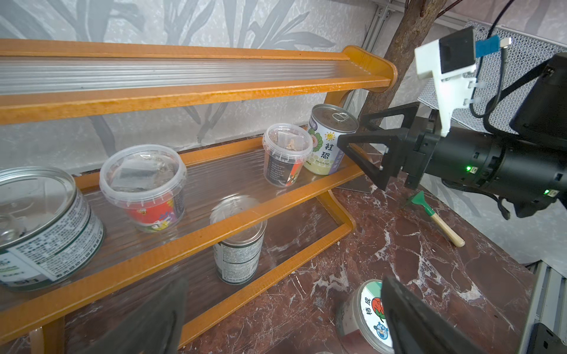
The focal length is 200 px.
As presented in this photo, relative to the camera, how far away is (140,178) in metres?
0.19

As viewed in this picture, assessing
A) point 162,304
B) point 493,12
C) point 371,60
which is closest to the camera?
point 162,304

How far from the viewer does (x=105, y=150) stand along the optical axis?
0.46 m

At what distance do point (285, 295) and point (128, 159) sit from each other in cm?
29.9

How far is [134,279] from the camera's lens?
0.597 feet

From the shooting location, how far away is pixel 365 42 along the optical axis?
71.9 cm

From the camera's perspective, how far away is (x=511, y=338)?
0.37 meters

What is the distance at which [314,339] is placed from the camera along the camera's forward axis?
0.31m

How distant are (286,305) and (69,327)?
0.30 m

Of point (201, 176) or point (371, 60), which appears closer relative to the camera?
point (201, 176)

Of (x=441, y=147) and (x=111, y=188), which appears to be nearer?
(x=111, y=188)

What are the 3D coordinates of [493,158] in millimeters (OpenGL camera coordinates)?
(216, 17, -203)

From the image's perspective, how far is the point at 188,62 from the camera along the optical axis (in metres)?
0.20

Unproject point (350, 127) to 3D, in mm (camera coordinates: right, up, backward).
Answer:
(101, 68, -297)

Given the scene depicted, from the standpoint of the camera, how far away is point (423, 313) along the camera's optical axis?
6.9 cm

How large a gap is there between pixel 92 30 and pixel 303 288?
55.9cm

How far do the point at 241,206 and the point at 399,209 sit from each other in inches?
18.53
